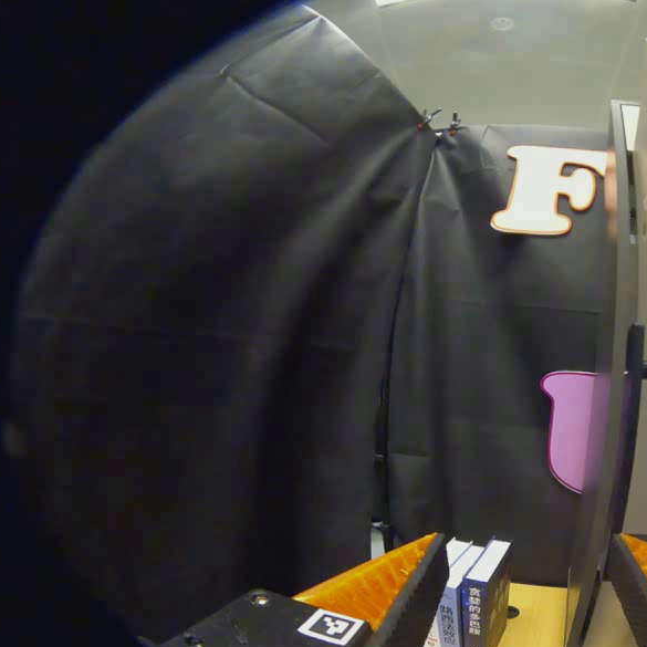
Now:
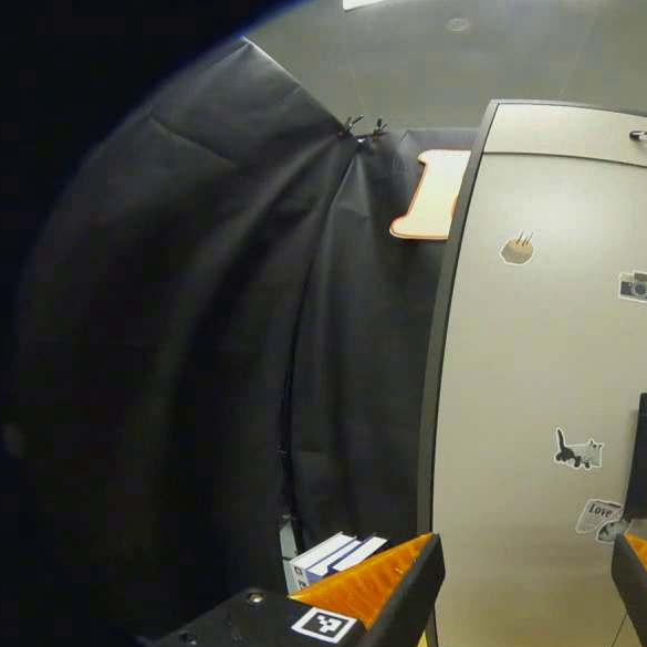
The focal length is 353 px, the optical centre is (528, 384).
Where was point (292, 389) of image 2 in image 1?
[388, 389]
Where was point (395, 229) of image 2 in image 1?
[496, 223]
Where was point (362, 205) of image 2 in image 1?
[451, 198]
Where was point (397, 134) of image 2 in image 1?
[477, 129]
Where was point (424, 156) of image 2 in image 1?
[513, 151]
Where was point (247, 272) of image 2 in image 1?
[340, 261]
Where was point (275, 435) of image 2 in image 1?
[370, 438]
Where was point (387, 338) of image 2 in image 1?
[494, 336]
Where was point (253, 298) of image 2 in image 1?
[348, 289]
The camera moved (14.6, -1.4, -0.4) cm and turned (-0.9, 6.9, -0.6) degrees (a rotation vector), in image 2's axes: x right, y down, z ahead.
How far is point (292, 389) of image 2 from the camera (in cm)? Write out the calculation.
In image 1: (388, 389)
Lens distortion: too large to triangulate
Estimated depth ≈ 64.3 cm
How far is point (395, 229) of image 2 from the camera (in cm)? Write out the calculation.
In image 1: (496, 223)
Lens distortion: too large to triangulate
Estimated depth ≈ 68.9 cm
